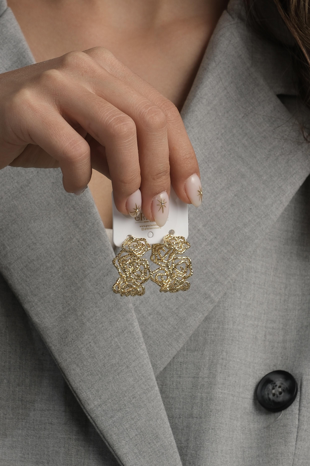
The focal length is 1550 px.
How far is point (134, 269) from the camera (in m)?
0.860
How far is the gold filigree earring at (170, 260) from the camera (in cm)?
87.0
